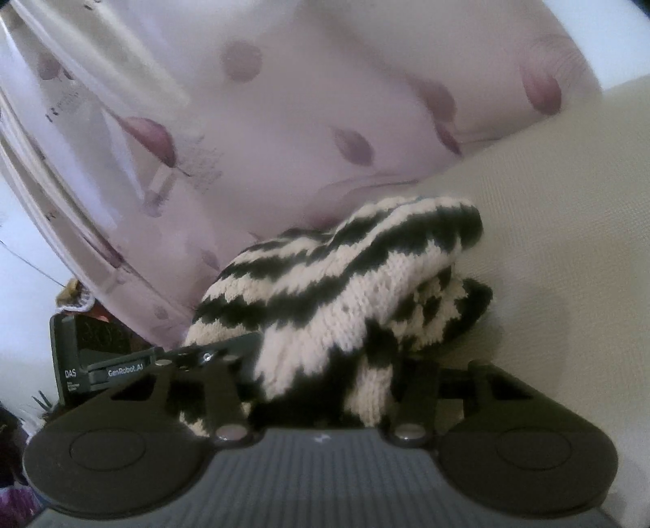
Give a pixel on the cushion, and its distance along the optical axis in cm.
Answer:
[568, 244], 15.4 cm

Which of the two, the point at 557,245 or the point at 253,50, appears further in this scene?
the point at 253,50

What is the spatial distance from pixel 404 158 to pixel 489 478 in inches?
18.27

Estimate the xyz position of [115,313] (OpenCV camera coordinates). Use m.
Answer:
(-0.872, 0.158, 1.096)

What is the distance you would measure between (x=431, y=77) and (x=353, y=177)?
8.68 inches

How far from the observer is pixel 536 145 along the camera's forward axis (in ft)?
0.83

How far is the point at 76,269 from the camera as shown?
3.429ft

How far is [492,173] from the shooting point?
0.940ft

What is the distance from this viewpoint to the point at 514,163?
266 mm

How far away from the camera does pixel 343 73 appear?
0.37 m

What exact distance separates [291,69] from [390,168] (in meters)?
0.22

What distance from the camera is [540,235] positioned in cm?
17.8

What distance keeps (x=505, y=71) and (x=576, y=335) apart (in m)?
0.35

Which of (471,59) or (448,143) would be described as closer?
(471,59)

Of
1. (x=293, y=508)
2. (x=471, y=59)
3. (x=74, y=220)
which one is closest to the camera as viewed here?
(x=293, y=508)

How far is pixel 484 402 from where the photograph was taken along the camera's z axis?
0.216ft

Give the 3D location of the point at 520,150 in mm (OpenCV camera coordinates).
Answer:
(232, -145, 272)

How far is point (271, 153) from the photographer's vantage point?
49.6 cm
